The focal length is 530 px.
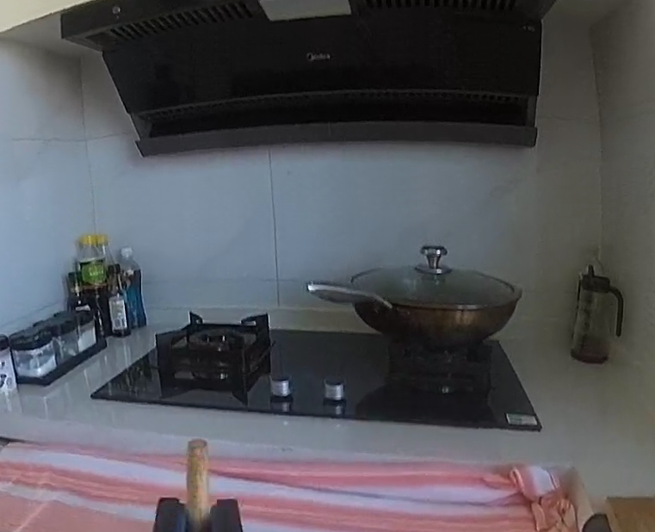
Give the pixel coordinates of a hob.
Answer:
[316,372]

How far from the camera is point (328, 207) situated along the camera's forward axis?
1.23m

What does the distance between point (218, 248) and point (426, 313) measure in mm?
633

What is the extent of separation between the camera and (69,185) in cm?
118.4

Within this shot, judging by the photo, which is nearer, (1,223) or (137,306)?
(1,223)

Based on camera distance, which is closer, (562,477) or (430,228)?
(562,477)

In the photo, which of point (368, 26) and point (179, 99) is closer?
point (368, 26)

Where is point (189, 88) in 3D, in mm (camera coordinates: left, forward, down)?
(269, 1057, -386)

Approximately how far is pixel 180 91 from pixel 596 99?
0.94m

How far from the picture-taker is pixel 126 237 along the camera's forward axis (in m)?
1.30

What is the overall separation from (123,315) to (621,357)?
1140 millimetres

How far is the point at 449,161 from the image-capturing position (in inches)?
46.21

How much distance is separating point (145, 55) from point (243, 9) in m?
0.25

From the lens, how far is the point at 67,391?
860 mm

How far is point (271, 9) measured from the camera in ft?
2.96

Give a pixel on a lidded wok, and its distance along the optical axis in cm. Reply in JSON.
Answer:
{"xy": [436, 299], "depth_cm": 83.3}

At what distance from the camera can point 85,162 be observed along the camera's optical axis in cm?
126.4

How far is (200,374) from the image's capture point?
3.097 feet

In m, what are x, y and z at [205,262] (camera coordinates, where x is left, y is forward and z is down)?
(0.300, 1.285, -0.009)
